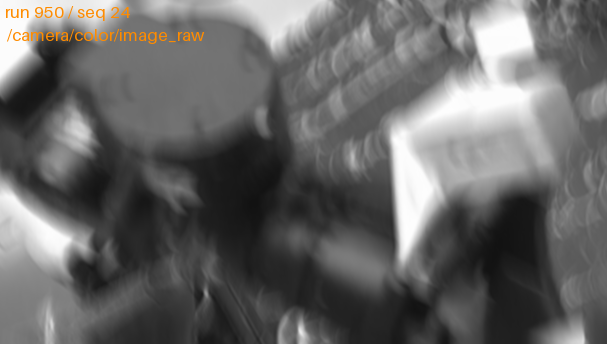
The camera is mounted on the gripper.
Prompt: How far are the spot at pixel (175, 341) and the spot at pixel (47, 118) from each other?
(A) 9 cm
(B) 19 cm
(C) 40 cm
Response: B

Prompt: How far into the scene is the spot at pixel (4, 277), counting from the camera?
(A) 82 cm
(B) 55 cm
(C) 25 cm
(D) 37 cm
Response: A

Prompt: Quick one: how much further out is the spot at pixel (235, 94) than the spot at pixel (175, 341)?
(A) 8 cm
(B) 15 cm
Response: A

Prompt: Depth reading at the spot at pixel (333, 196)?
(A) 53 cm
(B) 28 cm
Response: B

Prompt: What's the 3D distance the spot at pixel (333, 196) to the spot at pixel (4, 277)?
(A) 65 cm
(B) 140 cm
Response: A

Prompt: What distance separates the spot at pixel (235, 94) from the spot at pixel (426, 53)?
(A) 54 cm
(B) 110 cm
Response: A

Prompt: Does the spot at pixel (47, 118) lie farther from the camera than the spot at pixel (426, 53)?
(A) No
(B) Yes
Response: A

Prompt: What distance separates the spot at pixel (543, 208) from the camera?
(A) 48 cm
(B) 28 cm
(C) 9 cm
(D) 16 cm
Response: B

